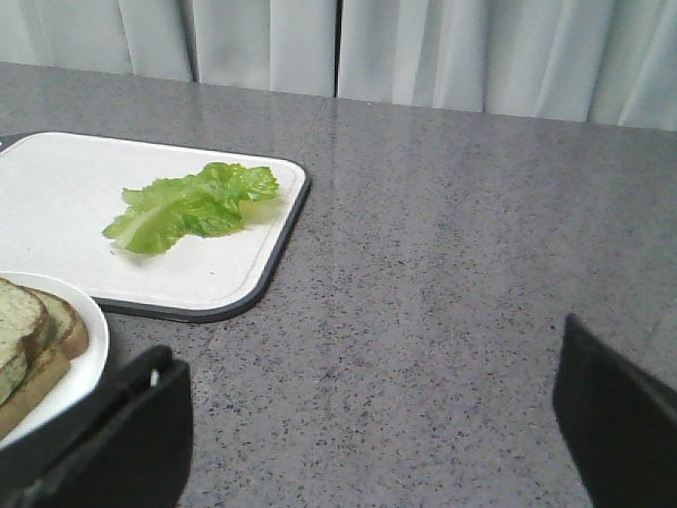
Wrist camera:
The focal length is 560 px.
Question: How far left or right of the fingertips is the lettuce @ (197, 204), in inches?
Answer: Best guess: 5.7 inches left.

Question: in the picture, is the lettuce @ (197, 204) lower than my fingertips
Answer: No.

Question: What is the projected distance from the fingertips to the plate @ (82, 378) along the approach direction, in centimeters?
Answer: 17.8 centimeters.

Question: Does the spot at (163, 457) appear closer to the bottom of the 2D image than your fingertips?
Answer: Yes.

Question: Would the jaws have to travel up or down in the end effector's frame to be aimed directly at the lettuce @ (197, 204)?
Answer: Move the gripper down.

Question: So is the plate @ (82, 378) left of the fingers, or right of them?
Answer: Left, judging by the image.

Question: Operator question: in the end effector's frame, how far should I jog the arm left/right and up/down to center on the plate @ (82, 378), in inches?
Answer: Move 6.5 inches left and 5.0 inches down.

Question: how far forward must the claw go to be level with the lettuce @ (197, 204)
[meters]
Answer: That'd be 0.357 meters.

